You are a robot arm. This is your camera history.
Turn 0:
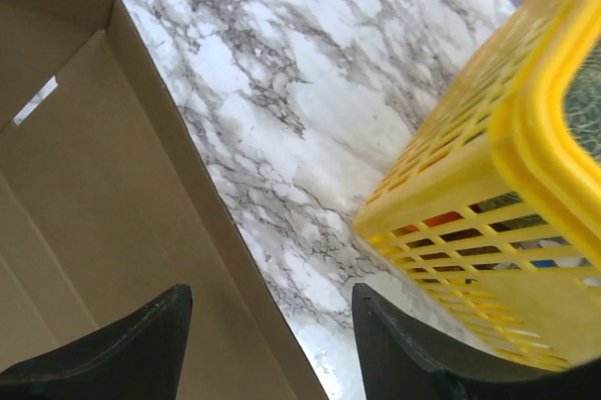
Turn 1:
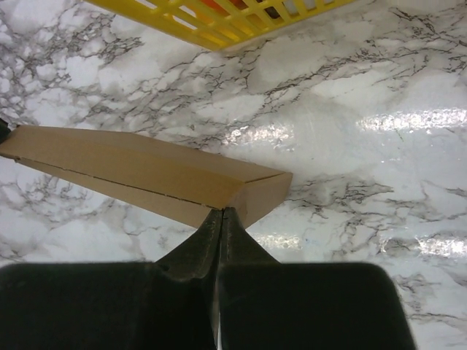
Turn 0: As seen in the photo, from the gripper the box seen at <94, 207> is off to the left.
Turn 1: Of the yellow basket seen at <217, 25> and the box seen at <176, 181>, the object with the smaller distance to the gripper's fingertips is the box.
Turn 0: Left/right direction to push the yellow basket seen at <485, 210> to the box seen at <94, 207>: left.
